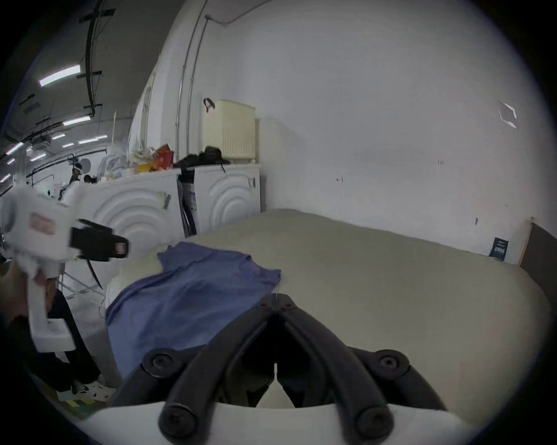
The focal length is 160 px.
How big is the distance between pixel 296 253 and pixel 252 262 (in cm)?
17.4

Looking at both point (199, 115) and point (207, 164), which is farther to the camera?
point (199, 115)

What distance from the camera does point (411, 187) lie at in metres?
0.74

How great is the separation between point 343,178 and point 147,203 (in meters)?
1.12

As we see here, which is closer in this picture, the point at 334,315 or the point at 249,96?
the point at 334,315

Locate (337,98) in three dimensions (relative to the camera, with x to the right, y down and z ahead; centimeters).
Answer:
(38.5, -81.9, 83.9)

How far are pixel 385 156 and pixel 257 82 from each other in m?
1.26

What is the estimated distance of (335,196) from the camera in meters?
1.05

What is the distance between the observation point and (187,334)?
25.7 centimetres

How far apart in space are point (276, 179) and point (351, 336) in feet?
3.96

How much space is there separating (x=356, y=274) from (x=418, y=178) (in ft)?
2.39

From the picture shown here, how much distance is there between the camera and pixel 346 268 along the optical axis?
0.51 m

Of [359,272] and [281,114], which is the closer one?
[359,272]

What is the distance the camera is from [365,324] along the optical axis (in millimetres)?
288

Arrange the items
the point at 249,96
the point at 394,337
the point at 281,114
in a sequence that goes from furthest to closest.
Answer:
the point at 249,96 > the point at 281,114 > the point at 394,337

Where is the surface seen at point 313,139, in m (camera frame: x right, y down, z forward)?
(0.240, -0.576, 1.033)

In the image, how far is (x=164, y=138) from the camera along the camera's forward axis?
1232 mm

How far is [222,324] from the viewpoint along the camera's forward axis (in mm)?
302

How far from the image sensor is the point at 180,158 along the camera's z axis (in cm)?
143.2

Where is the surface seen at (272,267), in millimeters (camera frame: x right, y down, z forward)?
(-19, 145, 523)

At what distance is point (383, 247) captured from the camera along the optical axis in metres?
0.65

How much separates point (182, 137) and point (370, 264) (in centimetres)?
188.8

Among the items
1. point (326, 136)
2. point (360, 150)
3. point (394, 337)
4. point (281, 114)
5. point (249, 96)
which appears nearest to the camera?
point (394, 337)
